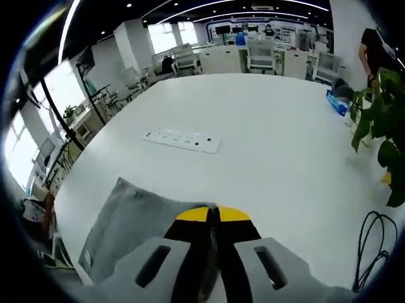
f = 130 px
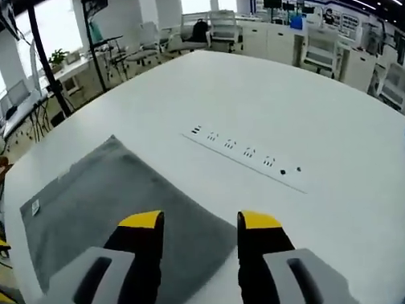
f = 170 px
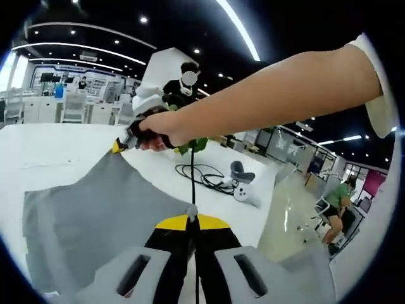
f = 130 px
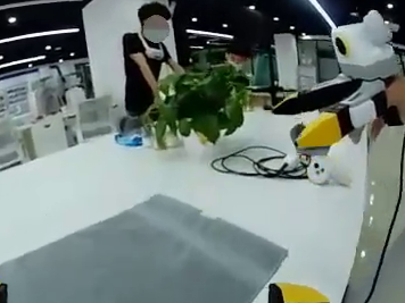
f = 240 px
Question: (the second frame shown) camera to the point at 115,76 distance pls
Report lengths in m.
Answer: About 2.695 m.

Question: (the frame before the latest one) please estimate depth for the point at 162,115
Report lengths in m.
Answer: Around 0.239 m.

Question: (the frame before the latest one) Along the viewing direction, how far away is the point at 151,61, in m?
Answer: Roughly 3.185 m from the viewpoint.

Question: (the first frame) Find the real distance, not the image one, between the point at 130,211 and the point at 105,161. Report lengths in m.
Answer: Estimated: 0.272 m.

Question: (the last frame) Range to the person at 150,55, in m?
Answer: 1.701 m from the camera.

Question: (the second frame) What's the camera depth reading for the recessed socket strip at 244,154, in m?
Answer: 0.315 m or so.

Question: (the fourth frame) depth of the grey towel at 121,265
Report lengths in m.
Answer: 0.341 m.

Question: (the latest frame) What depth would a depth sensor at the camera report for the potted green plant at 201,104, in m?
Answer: The potted green plant at 201,104 sits about 0.748 m away.

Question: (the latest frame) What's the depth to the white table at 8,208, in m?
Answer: 0.501 m, roughly.

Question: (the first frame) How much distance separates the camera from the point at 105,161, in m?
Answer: Somewhere near 0.388 m.

